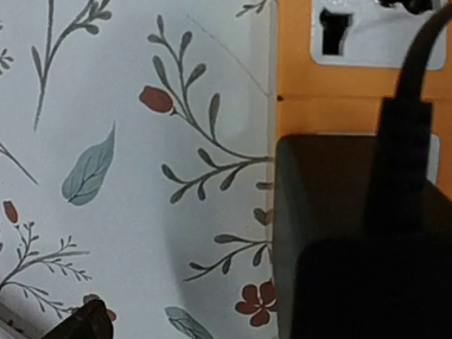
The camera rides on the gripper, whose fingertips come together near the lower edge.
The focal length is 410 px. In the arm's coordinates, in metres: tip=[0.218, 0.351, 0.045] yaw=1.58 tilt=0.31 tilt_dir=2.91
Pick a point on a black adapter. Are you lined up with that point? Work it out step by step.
Black adapter: at (376, 305)
Going straight down, the gripper lands at: (274, 261)
Gap right in the image ≈ 0.009 m
Gap up in the image ≈ 0.034 m, ignoring height (the point only appears below the landing spot because of the viewpoint)
Image right, in the arm's axes = (cos(yaw), sin(yaw)) = (cos(1.58), sin(1.58)) = (-0.009, 1.000)
Image up, in the arm's axes = (-sin(yaw), cos(yaw)) = (-1.000, -0.009)
Move = gap right · image right + gap up · image up = 0.009 · (-0.009, 1.000) + 0.034 · (-1.000, -0.009) = (-0.034, 0.009) m
New position = tip + move = (0.218, 0.351) + (-0.034, 0.009) = (0.184, 0.360) m
Distance to move = √((-0.034)² + 0.009²) = 0.035 m
Lined up (within 0.02 m)? 0.035 ≥ 0.02, so no
